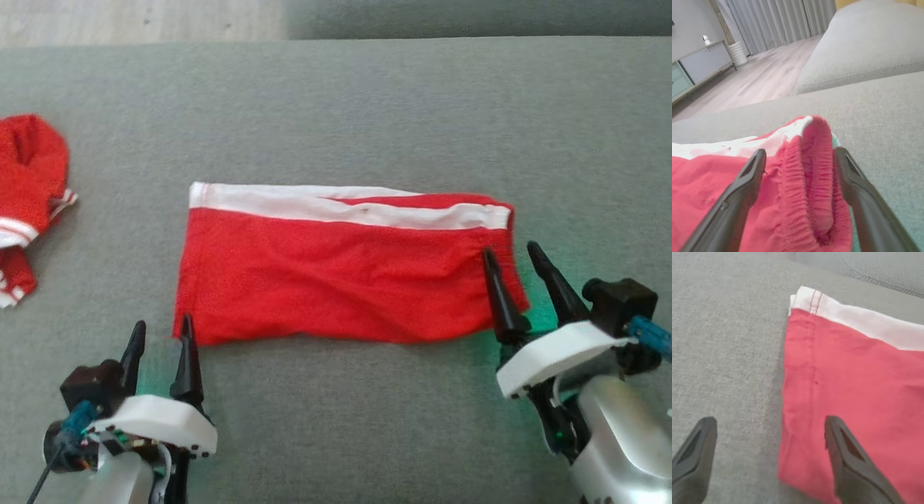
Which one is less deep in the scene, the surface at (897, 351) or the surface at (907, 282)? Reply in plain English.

Between the surface at (897, 351) and the surface at (907, 282), the one more in the foreground is the surface at (897, 351).

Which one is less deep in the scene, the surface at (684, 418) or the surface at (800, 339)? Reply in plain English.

Between the surface at (684, 418) and the surface at (800, 339), the one more in the foreground is the surface at (684, 418).

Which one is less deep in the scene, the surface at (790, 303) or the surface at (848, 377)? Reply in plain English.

Between the surface at (790, 303) and the surface at (848, 377), the one more in the foreground is the surface at (848, 377).

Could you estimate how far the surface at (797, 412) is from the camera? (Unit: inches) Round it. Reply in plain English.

From the lens, the surface at (797, 412) is about 5 in away.

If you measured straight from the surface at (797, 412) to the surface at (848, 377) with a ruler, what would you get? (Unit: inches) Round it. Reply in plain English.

Going straight from the surface at (797, 412) to the surface at (848, 377) covers 2 in.

